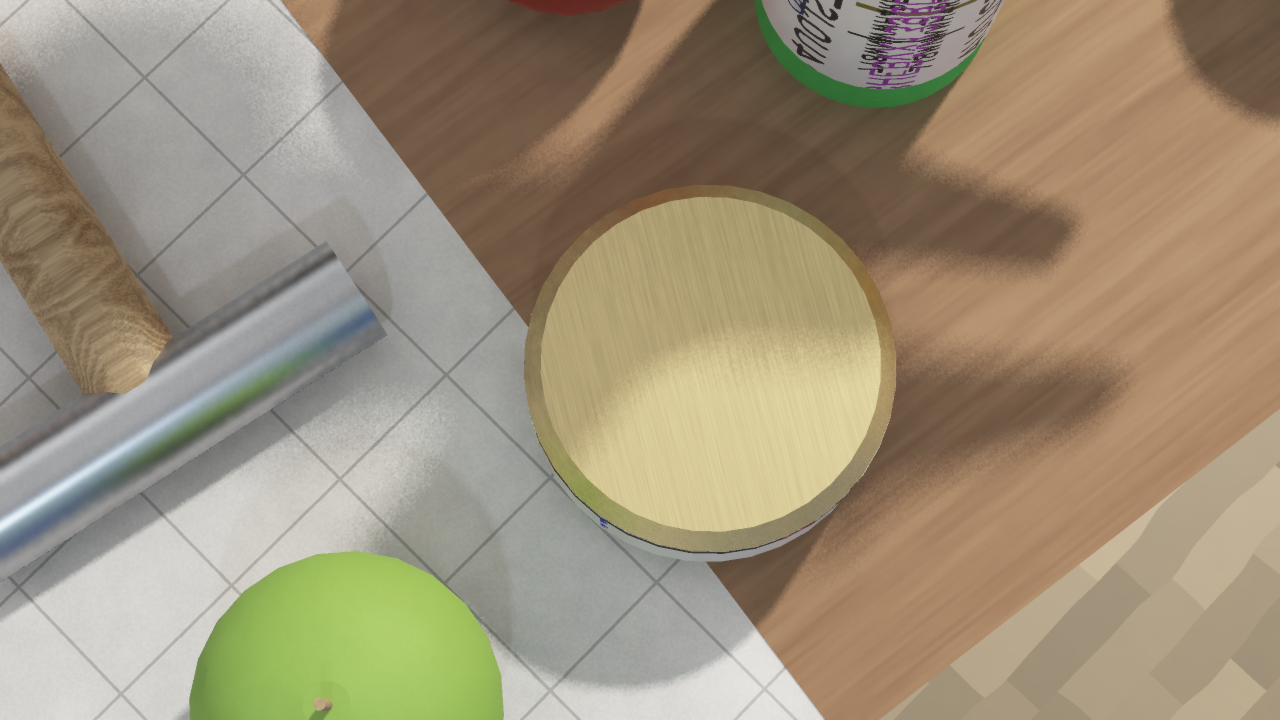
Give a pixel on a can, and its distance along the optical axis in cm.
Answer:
[709,372], 46.0 cm

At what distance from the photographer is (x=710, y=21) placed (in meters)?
0.51

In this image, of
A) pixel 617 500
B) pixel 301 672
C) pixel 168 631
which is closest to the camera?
pixel 301 672

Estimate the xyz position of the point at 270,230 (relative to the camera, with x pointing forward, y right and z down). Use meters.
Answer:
(0.502, -0.091, -0.032)

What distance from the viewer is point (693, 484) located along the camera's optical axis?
45.5 cm

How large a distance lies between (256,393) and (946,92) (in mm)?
185

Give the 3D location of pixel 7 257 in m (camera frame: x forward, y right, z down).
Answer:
(0.479, -0.149, -0.024)

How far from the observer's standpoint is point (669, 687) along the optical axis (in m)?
0.48

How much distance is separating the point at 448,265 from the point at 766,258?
0.08 m

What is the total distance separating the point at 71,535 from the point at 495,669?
0.354 ft

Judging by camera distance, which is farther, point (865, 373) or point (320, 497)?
point (320, 497)

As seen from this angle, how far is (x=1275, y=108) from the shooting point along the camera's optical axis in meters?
0.51

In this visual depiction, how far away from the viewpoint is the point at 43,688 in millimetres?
481

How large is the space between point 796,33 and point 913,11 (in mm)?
47

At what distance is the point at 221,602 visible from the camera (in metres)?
0.48

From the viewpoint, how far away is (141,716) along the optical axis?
0.48 metres

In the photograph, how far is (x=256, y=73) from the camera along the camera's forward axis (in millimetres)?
510

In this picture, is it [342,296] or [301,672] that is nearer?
[301,672]
